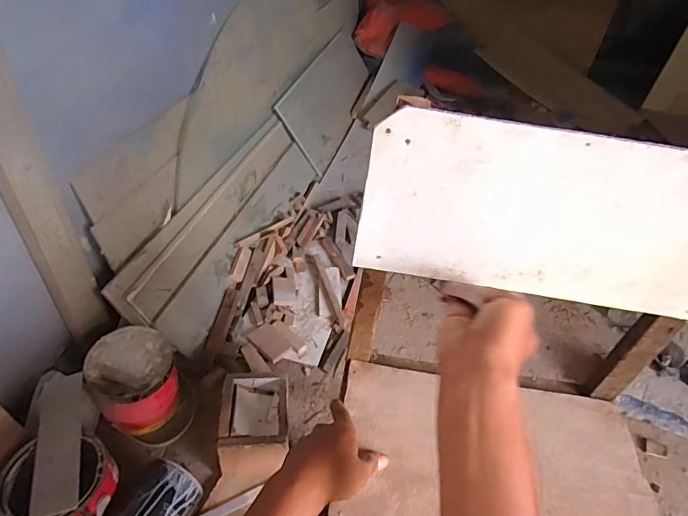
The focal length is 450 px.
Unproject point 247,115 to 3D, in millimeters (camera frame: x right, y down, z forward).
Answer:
(-287, -425, 1354)

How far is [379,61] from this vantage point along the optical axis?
2.245 m

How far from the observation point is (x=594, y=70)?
2.325 m

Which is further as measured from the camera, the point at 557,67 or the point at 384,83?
the point at 557,67

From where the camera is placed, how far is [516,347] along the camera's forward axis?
0.347 metres

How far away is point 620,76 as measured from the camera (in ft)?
7.371

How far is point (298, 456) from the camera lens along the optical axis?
1.308 ft

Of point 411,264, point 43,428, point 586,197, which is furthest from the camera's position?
point 43,428

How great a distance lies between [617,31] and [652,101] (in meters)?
0.382

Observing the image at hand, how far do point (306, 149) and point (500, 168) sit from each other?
128.0 centimetres

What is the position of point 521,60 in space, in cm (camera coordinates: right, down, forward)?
(96.8, -107.8, 248.3)

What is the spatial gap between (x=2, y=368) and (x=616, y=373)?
0.945 m

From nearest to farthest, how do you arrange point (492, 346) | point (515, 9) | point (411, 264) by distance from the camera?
point (492, 346) < point (411, 264) < point (515, 9)

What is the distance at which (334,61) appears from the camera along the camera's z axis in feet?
6.422

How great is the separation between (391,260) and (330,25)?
1.830 metres

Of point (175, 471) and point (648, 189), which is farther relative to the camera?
point (175, 471)

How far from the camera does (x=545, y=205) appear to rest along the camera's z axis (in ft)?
1.269

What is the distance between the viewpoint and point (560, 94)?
244.9 cm

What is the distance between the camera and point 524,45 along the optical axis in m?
2.454

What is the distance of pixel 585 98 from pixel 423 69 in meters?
0.875

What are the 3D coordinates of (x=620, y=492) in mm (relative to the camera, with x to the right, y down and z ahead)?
(293, 248, 481)

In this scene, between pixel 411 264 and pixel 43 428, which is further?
pixel 43 428

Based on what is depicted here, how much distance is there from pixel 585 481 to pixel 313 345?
0.688 meters
